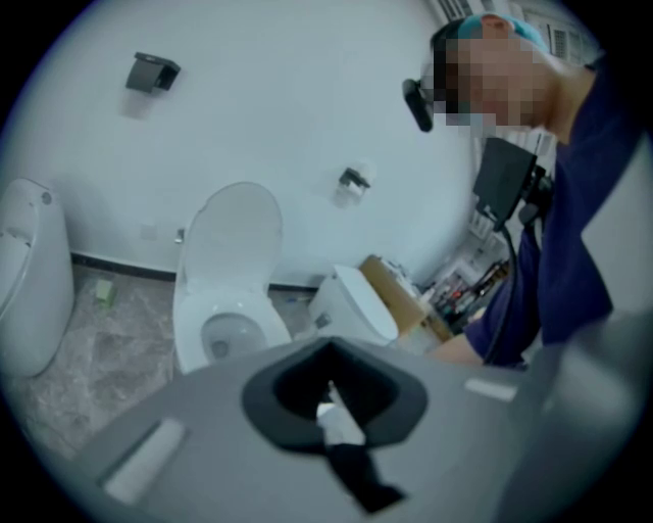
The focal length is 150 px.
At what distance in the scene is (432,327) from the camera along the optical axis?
2877 mm

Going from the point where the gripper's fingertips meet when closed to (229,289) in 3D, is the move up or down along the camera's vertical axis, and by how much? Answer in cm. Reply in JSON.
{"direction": "down", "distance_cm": 6.4}

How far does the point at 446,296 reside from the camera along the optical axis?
382.2 cm

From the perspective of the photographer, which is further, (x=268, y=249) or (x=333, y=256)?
(x=333, y=256)

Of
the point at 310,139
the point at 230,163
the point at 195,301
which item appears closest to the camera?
the point at 195,301

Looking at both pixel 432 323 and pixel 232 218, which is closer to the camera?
pixel 232 218

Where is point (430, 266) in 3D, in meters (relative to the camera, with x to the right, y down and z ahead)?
(2.457, 0.126, 3.268)

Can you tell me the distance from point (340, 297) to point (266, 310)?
612mm

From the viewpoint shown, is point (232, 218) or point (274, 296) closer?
point (232, 218)

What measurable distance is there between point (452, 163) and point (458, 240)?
3097 mm

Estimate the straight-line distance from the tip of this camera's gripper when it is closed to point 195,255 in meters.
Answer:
0.561

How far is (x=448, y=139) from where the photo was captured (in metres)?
0.971

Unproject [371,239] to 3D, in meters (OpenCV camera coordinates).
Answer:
(0.431, -0.204, 1.431)

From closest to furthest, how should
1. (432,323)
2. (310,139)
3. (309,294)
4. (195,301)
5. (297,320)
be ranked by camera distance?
(195,301)
(310,139)
(297,320)
(309,294)
(432,323)

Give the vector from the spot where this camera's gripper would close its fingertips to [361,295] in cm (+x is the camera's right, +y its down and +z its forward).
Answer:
(24.9, 20.5, 99.5)

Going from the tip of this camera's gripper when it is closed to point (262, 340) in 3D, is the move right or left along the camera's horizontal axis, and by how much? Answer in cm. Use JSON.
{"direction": "left", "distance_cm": 26.4}

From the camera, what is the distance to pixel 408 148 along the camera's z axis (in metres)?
0.902

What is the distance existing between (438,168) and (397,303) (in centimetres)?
138.6

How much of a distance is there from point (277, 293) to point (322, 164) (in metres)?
1.033

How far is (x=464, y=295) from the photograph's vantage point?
135.35 inches

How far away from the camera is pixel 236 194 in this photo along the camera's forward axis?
16.87 inches

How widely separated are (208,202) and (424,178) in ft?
5.323

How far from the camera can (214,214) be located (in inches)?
16.38

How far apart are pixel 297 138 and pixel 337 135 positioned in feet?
0.715

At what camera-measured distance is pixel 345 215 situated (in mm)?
1085

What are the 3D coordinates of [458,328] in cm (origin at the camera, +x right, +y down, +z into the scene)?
(332.5, 170.9, 299.8)

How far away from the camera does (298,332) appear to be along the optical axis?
3.656ft
